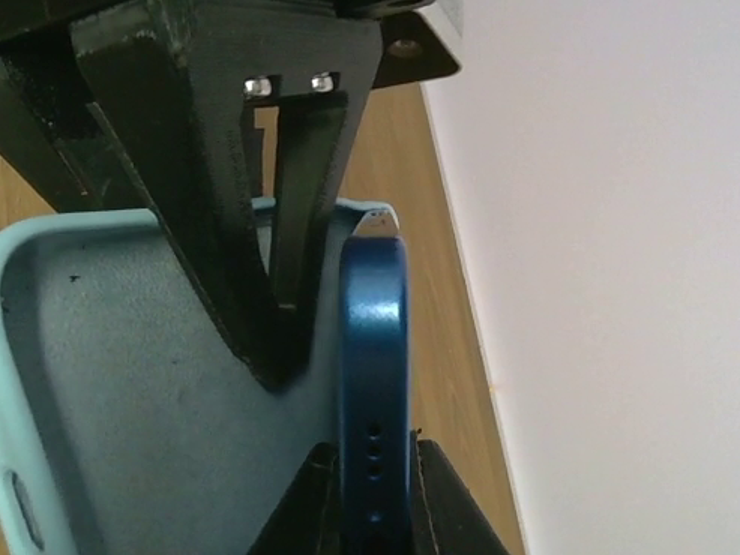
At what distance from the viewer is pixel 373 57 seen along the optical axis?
0.421ft

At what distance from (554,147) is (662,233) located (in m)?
0.120

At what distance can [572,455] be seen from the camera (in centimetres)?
51.8

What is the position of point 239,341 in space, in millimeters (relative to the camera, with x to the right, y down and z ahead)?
(-26, 13, 115)

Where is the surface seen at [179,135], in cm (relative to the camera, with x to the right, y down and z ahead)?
(-2.8, -2.1, 8.7)

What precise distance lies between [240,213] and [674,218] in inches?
17.37

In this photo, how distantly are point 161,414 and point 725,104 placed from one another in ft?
1.542

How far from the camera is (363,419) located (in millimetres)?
69

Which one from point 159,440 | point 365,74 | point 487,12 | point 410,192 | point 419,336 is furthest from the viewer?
point 487,12

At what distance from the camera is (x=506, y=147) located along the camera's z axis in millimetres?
551

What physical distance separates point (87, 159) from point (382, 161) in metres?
0.406

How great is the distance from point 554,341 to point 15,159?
0.485 metres

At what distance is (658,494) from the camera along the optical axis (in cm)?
47.1

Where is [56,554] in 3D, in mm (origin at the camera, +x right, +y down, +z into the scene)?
(-41, 36, 76)

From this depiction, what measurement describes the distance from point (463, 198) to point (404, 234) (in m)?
0.117

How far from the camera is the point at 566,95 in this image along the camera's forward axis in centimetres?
51.0

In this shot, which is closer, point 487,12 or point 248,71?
point 248,71

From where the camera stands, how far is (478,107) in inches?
22.42

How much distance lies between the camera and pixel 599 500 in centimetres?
50.3

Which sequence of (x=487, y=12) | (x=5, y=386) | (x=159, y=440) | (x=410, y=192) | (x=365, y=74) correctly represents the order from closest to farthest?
(x=5, y=386)
(x=159, y=440)
(x=365, y=74)
(x=410, y=192)
(x=487, y=12)

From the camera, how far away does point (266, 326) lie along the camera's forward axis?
11.8 centimetres

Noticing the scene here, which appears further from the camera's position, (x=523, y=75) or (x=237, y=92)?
(x=523, y=75)

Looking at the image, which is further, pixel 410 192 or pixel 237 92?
pixel 410 192
